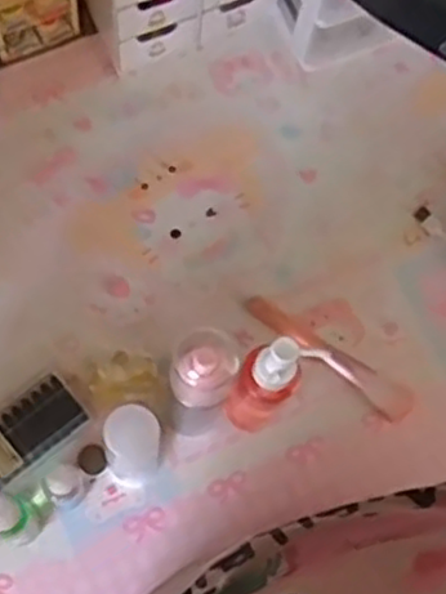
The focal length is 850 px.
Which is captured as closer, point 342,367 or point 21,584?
point 21,584

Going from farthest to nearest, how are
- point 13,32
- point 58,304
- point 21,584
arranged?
point 13,32
point 58,304
point 21,584

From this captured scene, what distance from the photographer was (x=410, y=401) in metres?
0.693

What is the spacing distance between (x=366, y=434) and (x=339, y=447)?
2.4cm

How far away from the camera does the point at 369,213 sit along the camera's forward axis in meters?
0.762

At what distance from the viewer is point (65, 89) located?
78.0 centimetres

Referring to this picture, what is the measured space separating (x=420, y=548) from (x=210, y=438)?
15.93 inches

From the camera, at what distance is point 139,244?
73.3cm

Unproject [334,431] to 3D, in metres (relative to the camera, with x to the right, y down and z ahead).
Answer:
(0.088, 0.108, 0.689)

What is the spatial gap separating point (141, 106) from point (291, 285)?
0.712 feet

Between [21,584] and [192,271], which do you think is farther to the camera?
[192,271]

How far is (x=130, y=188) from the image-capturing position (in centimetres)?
75.0

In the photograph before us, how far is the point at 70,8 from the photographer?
0.776 meters

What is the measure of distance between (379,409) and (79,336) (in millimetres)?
248

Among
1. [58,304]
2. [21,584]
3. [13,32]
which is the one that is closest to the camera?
[21,584]

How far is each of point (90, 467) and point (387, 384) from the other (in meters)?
0.246

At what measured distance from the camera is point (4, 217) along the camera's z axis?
2.364 ft

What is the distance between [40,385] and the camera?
0.663m

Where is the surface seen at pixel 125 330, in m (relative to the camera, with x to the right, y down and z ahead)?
(-0.081, 0.028, 0.700)

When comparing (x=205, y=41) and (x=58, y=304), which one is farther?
(x=205, y=41)

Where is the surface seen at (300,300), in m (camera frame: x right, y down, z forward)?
(0.064, 0.004, 0.724)

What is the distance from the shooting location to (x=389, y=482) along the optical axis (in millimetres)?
680

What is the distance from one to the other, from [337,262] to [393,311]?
62 mm
